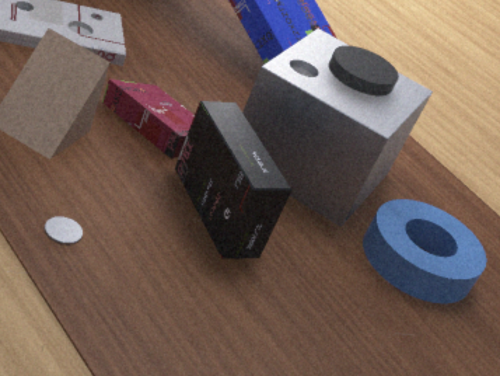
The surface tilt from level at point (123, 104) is 90 degrees.
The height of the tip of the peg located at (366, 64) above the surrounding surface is 0.8cm.
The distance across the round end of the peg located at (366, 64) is 4.1cm.
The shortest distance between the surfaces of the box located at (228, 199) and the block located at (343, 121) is 2.2cm.
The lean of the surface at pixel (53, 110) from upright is 41 degrees.
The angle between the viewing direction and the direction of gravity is 57 degrees.
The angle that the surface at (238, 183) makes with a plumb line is 1 degree.
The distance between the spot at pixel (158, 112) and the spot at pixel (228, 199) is 9.7cm.
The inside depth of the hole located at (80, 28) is 0.4cm.
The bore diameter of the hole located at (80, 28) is 1.7cm.
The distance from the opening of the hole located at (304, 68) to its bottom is 0.5cm.
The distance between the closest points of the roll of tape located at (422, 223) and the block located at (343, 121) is 1.3cm.
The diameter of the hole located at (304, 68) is 1.8cm.
